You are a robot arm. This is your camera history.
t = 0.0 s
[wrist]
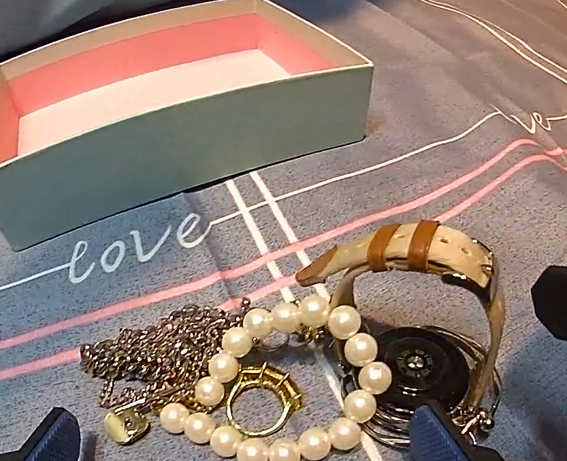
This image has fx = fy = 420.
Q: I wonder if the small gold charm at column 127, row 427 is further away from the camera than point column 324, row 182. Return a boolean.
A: false
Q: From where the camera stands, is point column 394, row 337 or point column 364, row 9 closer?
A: point column 394, row 337
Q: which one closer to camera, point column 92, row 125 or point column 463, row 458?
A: point column 463, row 458
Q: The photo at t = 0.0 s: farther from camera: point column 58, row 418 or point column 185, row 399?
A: point column 185, row 399
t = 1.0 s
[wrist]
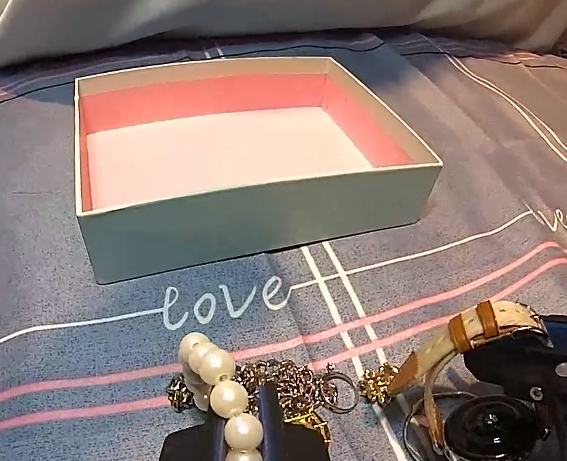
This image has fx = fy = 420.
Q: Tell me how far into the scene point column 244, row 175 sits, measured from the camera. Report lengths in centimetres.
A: 27.5
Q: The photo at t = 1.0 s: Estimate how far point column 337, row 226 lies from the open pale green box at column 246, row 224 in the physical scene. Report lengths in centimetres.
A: 5.8
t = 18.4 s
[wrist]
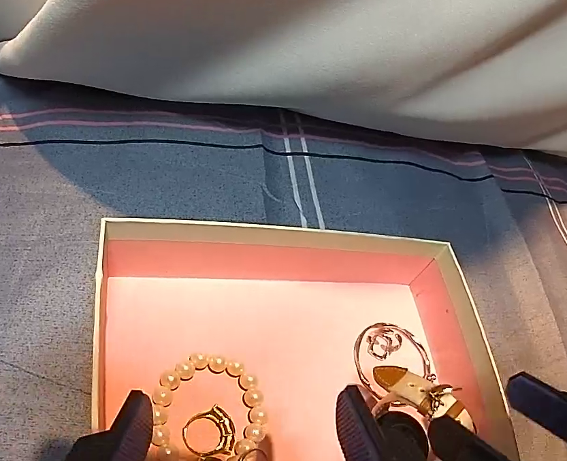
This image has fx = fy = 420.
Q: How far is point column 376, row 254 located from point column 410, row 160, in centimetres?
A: 14.9
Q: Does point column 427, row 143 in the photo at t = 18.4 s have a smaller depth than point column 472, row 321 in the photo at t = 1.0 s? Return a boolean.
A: false
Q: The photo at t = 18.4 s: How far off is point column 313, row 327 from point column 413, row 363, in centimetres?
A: 6.9
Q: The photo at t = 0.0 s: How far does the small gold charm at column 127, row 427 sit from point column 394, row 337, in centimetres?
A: 9.3
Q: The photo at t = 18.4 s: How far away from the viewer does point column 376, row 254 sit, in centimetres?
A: 24.0
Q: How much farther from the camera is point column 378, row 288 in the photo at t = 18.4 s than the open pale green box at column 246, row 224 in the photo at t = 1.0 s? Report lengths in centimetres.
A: 5.9
